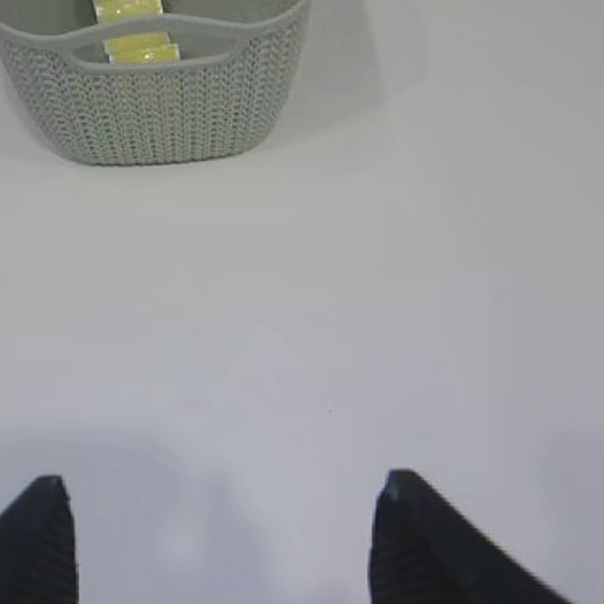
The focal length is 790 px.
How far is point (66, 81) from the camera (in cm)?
35.0
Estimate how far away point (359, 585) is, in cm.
30.5
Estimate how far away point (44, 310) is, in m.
0.37
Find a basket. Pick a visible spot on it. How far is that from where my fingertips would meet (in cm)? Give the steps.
Where the fingertips would meet: pixel (219, 496), depth ≈ 12.1 cm
Basket: pixel (208, 103), depth ≈ 37.0 cm
Ahead = object depth - fingertip depth = 37.0 - 12.1 = 24.9 cm
Right of the fingertips ≈ -0.7 cm
Down from the fingertips ≈ -13.2 cm
Distance = √(ahead² + right² + down²) = √(24.9² + (-0.7)² + (-13.2)²) = 28.2 cm
